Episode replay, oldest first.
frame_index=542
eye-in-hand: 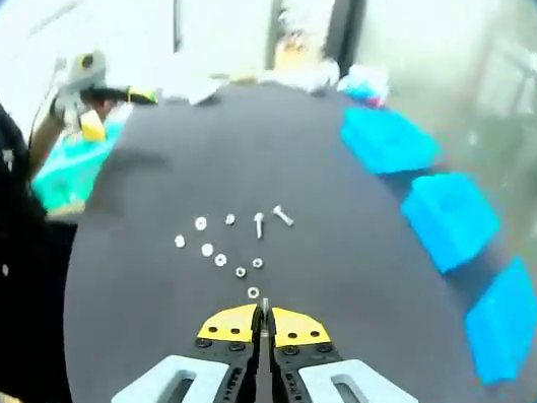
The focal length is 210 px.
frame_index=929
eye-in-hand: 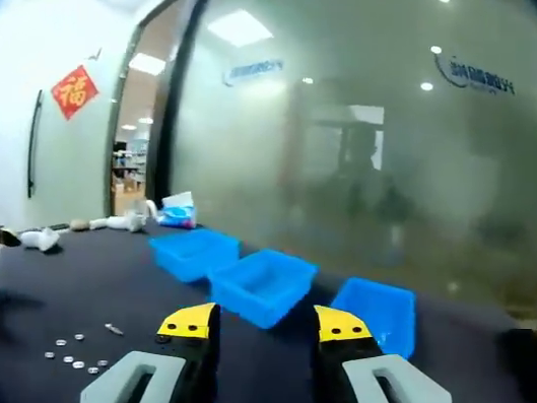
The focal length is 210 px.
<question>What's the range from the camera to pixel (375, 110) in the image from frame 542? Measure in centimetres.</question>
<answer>~49.5 cm</answer>
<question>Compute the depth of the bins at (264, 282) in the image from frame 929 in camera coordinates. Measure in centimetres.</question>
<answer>~39.3 cm</answer>
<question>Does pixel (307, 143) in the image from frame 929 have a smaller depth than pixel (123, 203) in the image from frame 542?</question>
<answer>no</answer>
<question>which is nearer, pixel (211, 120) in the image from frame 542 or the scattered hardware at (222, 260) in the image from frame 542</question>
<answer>the scattered hardware at (222, 260) in the image from frame 542</answer>
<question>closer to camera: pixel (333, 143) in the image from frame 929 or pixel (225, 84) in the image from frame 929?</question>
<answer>pixel (333, 143) in the image from frame 929</answer>
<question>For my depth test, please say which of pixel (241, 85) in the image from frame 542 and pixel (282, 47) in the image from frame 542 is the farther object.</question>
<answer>pixel (282, 47) in the image from frame 542</answer>
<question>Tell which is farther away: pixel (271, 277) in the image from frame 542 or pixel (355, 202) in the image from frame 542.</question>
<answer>pixel (355, 202) in the image from frame 542</answer>
